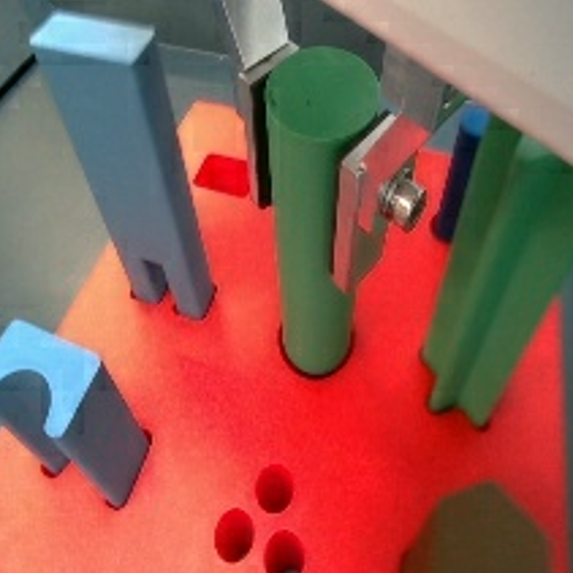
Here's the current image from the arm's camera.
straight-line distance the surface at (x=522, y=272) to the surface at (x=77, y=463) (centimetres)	15.0
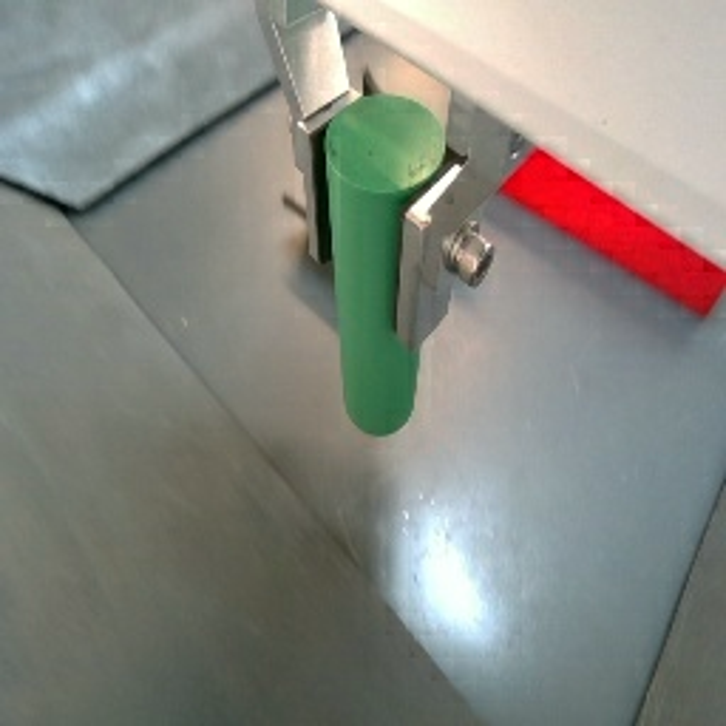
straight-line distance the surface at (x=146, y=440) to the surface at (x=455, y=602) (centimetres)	17.8
